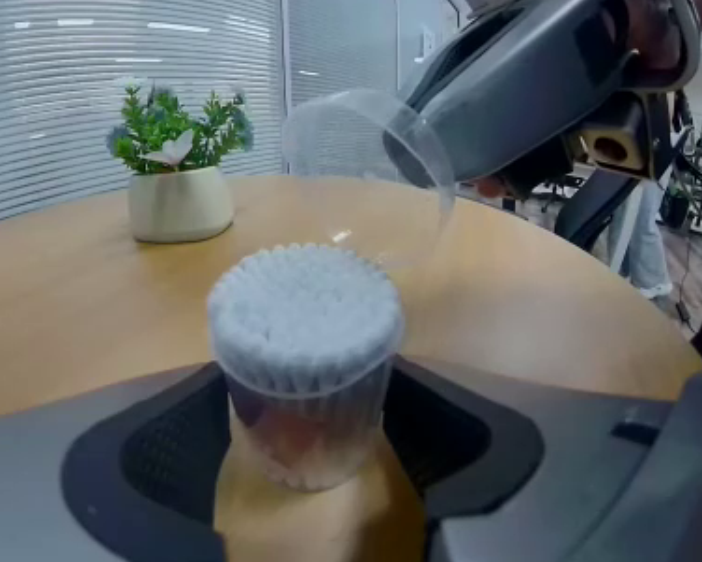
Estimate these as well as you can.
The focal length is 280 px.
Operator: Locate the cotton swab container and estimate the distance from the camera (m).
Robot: 305,363, 0.06 metres
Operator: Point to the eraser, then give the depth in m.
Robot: no eraser in this image
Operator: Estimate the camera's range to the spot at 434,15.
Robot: 1.78 metres
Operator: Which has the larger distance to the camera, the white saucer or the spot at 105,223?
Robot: white saucer not found
